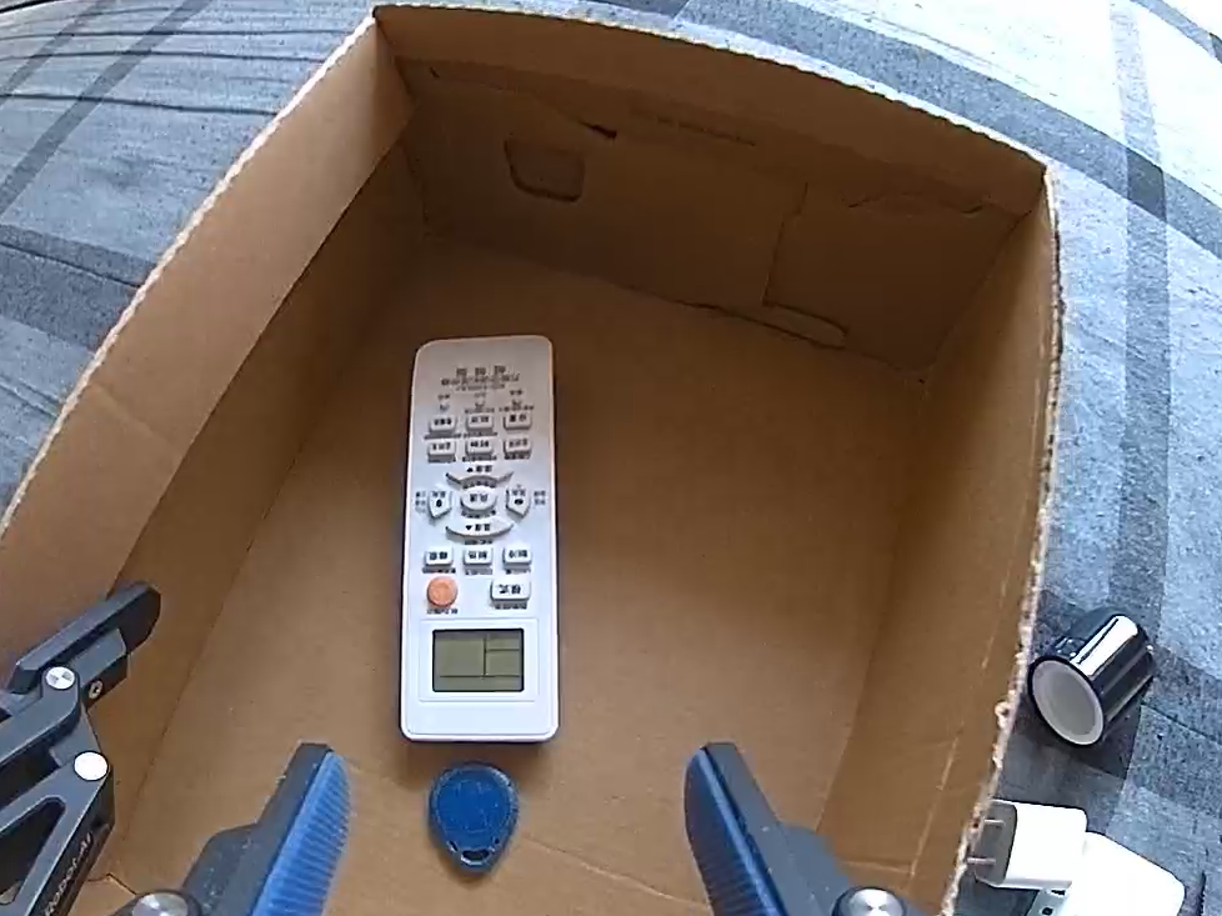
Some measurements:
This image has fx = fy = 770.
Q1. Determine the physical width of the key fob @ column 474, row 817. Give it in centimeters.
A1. around 2.7 centimeters

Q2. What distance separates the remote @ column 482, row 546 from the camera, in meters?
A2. around 0.233 meters

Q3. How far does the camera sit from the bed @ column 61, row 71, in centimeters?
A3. around 39.6 centimeters

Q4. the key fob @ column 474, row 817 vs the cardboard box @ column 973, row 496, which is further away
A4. the key fob

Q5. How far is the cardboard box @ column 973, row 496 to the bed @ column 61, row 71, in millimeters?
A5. around 602 millimeters

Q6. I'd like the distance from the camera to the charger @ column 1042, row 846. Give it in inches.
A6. around 7.4 inches

